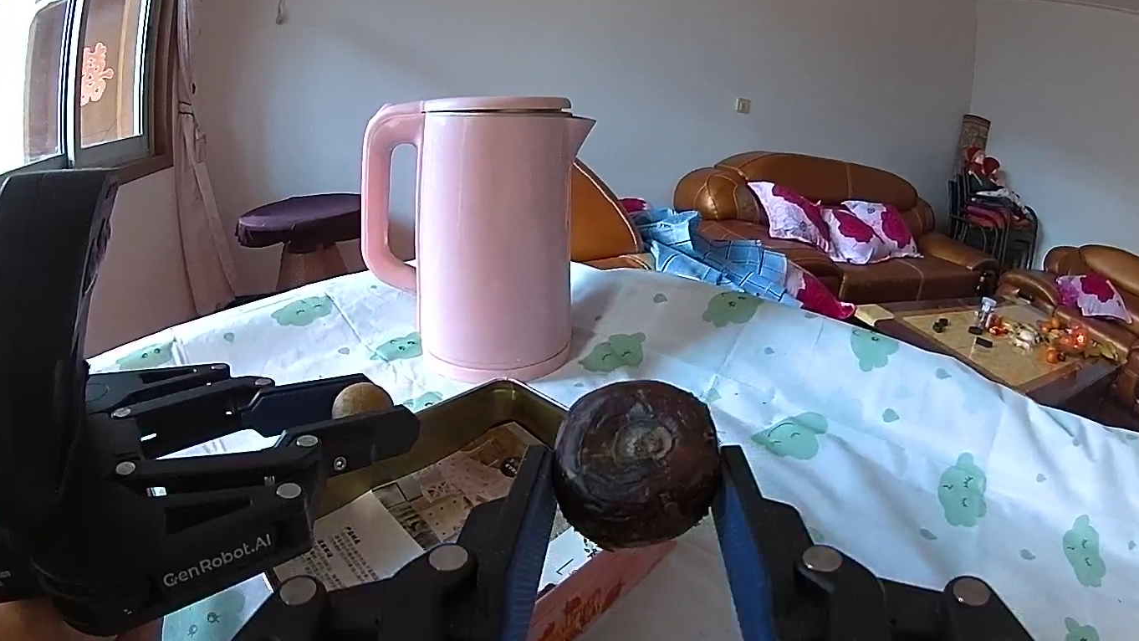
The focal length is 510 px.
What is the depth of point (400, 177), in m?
2.08
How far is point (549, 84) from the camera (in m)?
2.31
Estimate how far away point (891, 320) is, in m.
1.55
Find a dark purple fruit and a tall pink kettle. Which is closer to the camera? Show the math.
Dark purple fruit: pixel (635, 447), depth ~ 10.6 cm
Tall pink kettle: pixel (496, 160), depth ~ 35.1 cm
Depths: 10.6 < 35.1
Closer: dark purple fruit
